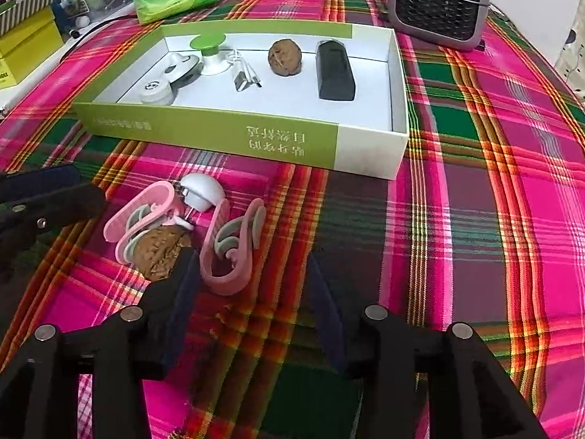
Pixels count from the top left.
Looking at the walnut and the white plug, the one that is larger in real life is the walnut.
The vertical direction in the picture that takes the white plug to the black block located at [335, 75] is up.
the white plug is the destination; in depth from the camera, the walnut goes closer
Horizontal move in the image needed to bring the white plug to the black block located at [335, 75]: right.
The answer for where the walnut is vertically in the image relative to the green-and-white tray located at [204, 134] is up.
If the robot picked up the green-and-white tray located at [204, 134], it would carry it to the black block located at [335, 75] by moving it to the right in the frame.
